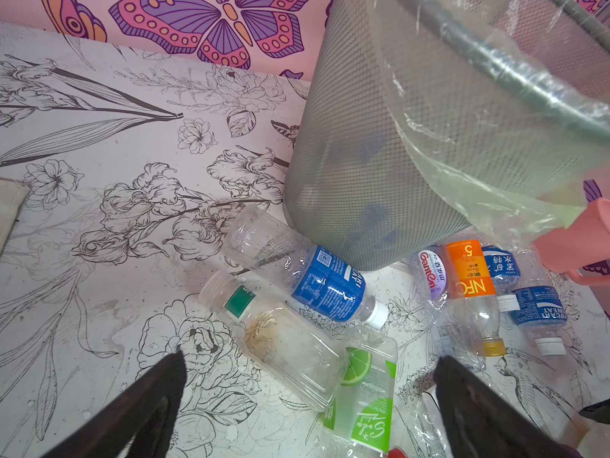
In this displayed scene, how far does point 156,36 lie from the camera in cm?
43.4

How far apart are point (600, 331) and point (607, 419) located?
0.27 metres

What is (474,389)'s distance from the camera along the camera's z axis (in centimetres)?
7.6

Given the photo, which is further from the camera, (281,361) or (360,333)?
(360,333)

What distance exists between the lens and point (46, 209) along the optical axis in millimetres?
290

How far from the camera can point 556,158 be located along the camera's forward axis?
134 millimetres

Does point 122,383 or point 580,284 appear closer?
point 122,383

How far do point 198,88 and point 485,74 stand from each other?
43.9 centimetres

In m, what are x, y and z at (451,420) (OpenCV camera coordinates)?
(0.050, 0.060, 0.087)

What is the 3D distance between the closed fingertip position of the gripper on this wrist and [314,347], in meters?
0.16

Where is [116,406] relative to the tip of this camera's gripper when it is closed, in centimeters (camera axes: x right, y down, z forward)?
(-5.2, -0.5, -2.7)

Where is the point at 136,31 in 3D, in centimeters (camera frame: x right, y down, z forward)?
(-27.8, -30.6, 42.5)

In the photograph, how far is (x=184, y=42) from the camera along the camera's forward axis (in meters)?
0.45

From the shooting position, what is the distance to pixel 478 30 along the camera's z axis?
4.27 inches

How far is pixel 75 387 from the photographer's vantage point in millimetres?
237

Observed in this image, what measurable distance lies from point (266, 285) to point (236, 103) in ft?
0.98

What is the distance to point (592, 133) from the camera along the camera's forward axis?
116mm

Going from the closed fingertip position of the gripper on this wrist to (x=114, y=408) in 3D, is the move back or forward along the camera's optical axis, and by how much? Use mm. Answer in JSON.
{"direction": "back", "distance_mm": 27}

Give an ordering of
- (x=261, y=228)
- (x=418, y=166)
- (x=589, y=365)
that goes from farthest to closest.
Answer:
1. (x=589, y=365)
2. (x=261, y=228)
3. (x=418, y=166)

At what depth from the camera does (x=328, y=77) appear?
20.8 centimetres

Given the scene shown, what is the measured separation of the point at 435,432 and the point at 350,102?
1.178 feet

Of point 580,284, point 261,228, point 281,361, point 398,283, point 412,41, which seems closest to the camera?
point 412,41

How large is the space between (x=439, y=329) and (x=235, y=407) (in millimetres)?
289

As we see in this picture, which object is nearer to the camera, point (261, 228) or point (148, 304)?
point (148, 304)

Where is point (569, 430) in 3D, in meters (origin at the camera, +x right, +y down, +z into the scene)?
(0.381, 0.270, 0.364)

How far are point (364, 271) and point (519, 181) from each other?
245 mm

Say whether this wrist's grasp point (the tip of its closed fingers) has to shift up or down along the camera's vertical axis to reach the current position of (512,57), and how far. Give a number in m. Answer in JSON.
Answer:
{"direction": "up", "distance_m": 0.118}
